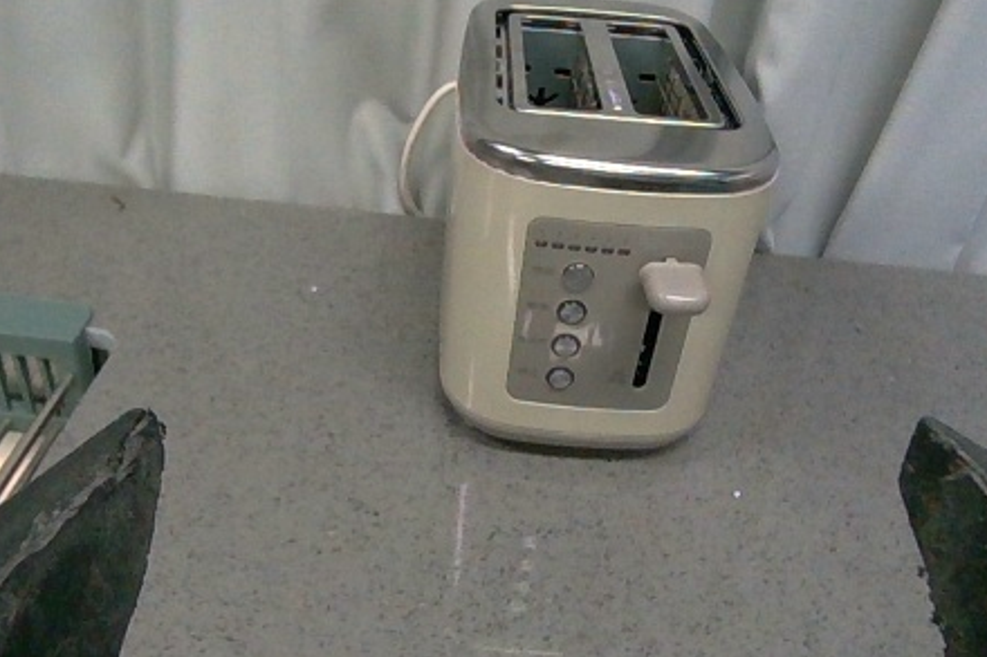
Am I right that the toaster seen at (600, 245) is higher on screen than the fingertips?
yes
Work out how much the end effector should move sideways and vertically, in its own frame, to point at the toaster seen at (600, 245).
63 millimeters right / 124 millimeters down
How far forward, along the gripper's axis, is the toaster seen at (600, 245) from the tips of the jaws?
282 millimeters
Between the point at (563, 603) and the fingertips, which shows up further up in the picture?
the fingertips
